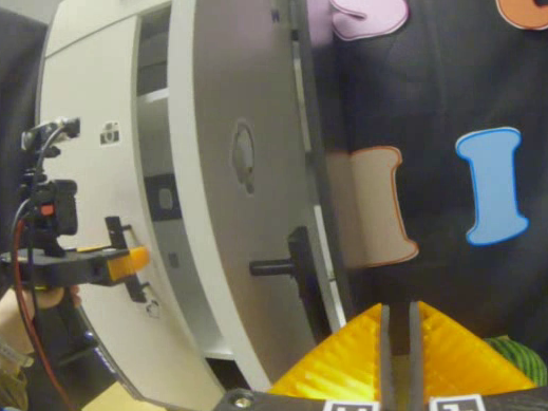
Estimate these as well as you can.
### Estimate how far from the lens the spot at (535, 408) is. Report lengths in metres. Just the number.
0.049

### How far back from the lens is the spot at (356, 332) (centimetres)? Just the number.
11.8

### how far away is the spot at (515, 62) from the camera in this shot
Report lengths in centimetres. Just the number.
53.4

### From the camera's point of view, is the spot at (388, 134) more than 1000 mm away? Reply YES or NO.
NO

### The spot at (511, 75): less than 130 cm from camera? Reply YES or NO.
YES

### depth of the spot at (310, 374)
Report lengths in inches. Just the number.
3.8

